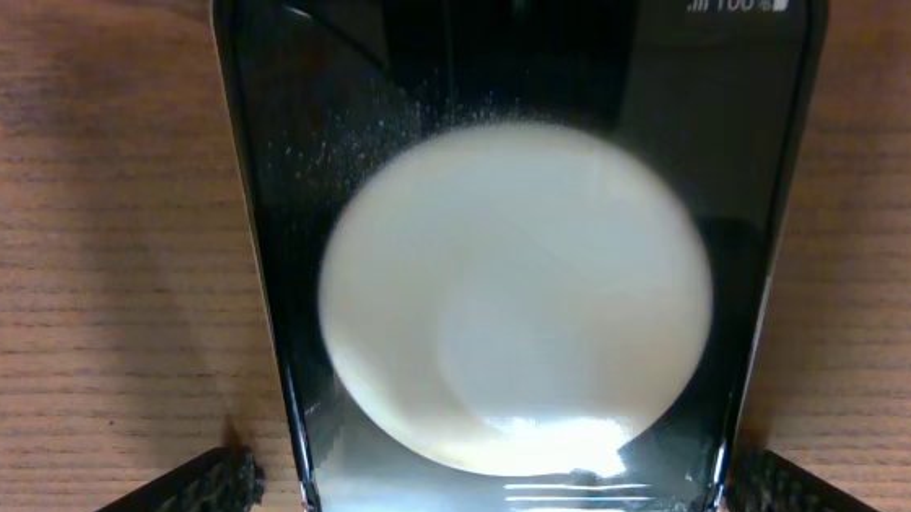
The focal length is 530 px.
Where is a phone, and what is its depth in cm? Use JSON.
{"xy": [672, 75], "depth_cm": 6.8}
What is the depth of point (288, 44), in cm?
6.8
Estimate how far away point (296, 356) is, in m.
0.085
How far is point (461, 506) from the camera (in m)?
0.095
